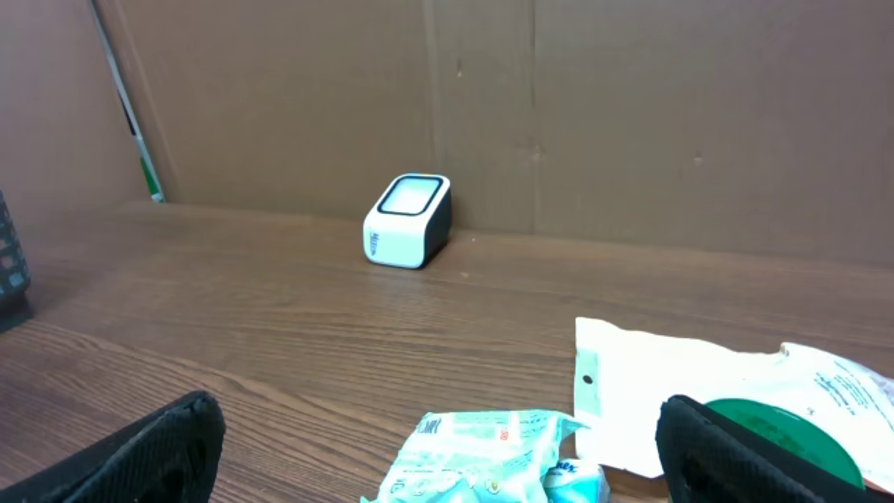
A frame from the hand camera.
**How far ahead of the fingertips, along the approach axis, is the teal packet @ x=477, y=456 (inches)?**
Estimated 4.6 in.

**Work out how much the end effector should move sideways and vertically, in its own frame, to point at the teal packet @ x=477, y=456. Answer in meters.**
In the end effector's frame, pointing the fingers straight at the teal packet @ x=477, y=456 calls for a shift of 0.019 m right and 0.145 m down.

